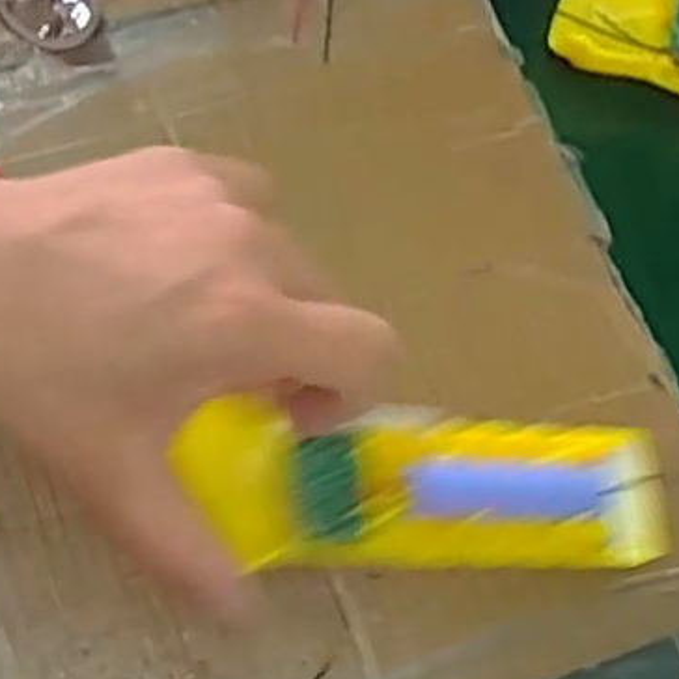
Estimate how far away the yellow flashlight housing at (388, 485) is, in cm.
31.5
